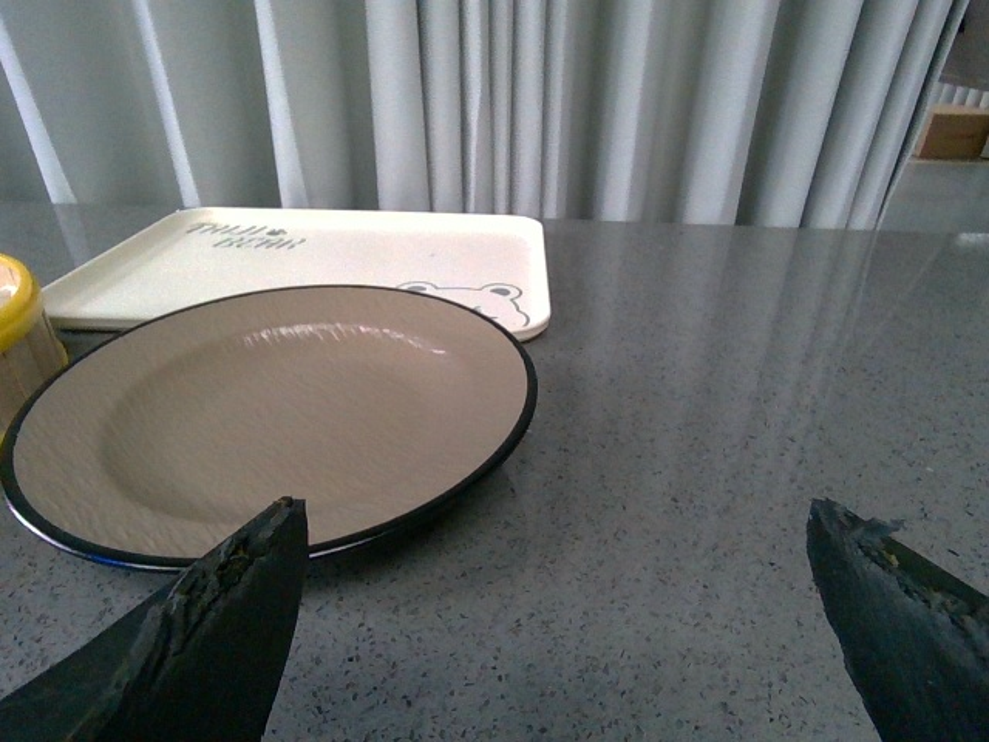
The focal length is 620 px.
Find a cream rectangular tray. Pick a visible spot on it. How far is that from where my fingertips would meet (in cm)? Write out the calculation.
Where the fingertips would meet: at (543, 516), depth: about 10.0 cm
Cream rectangular tray: at (479, 262), depth: about 57.0 cm
Ahead = object depth - fingertip depth = 57.0 - 10.0 = 47.0 cm
Right of the fingertips: about -2.2 cm
Down from the fingertips: about -13.0 cm
Straight-line distance = sqrt(ahead^2 + right^2 + down^2) = sqrt(47.0^2 + (-2.2)^2 + (-13.0)^2) = 48.8 cm
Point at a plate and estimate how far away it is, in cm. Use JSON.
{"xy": [362, 402], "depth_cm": 32.3}
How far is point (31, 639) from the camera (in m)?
0.224
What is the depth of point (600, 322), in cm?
47.0
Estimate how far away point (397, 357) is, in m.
0.352
